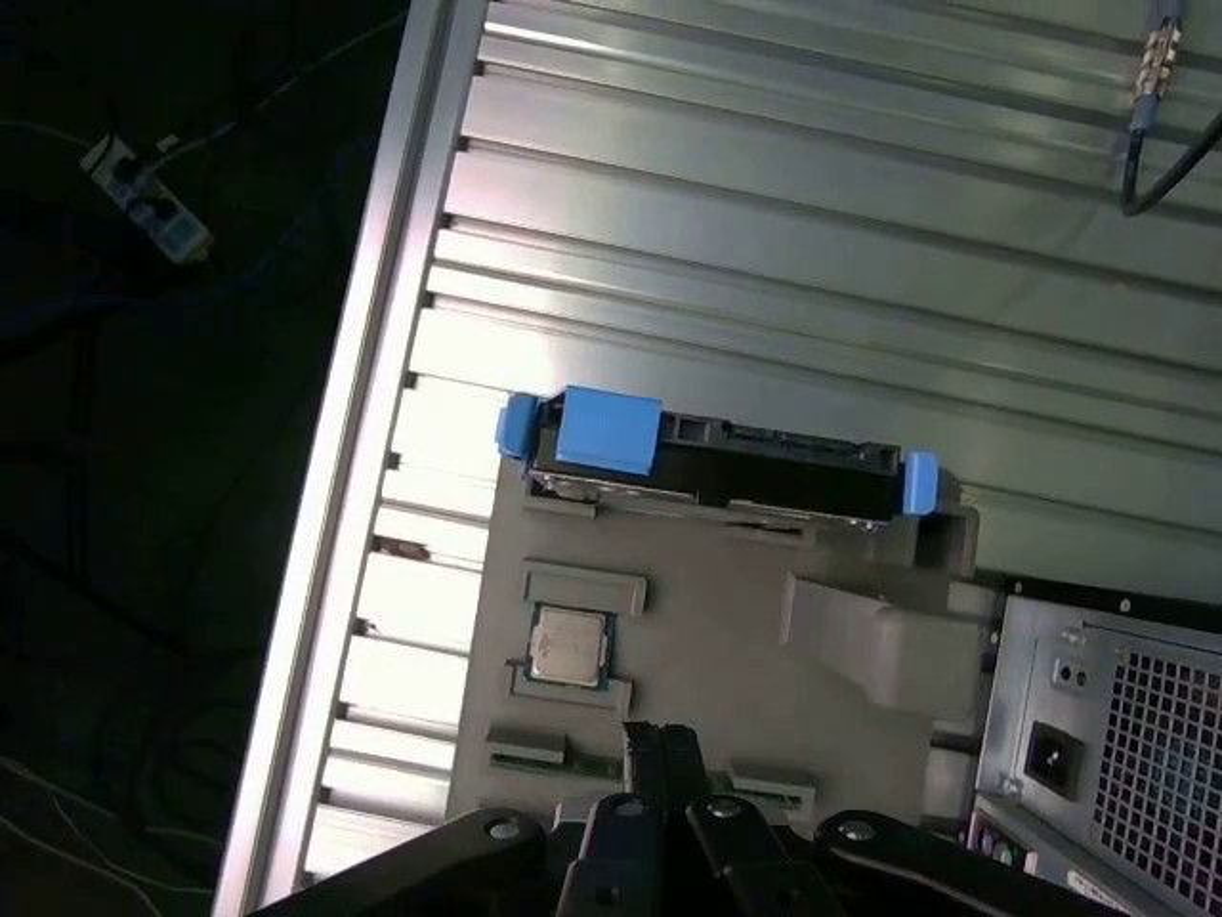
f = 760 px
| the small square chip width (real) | 3.4 cm |
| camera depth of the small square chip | 33.8 cm |
